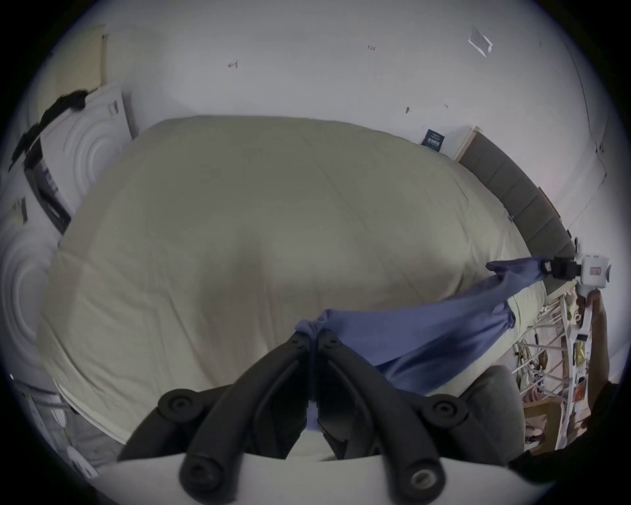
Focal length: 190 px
Prompt: Can you see whether pixel (417, 278) or pixel (359, 216) is farther from the camera?
Response: pixel (359, 216)

Prompt: Can you see whether pixel (247, 275) or pixel (323, 159) is farther from the camera?
Response: pixel (323, 159)

Prompt: Can you see whether pixel (378, 94) or pixel (223, 152) is farther from the camera?
Response: pixel (378, 94)

Prompt: What is the distance between the camera and pixel (192, 275)? [meters] Leave out the unit.
Response: 0.25

Prompt: Estimate, in the real 3D scene, the distance from pixel (323, 159) to pixel (359, 216). [meters] Leave out the unit.
Response: 0.24

